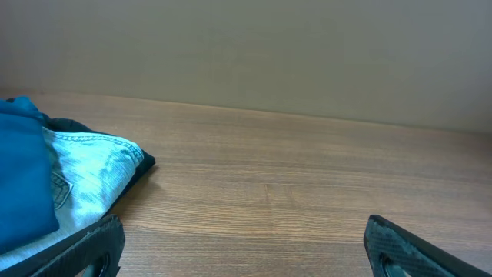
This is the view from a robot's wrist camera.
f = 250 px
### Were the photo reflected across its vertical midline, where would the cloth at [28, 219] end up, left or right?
right

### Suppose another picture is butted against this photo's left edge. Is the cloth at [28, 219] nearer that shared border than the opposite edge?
yes

